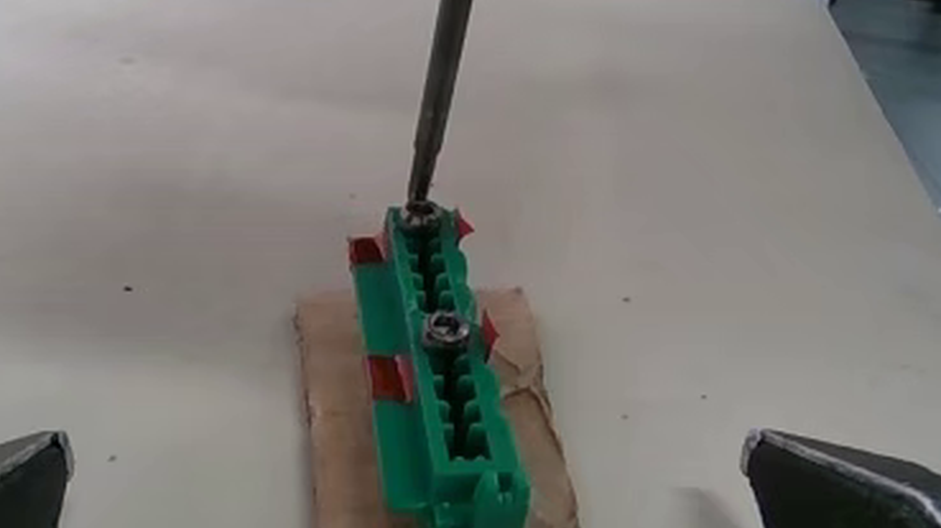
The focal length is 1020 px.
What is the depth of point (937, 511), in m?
0.074
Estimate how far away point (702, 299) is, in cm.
13.6
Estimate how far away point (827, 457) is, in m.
0.087
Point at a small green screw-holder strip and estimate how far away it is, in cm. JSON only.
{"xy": [447, 455], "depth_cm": 9.6}
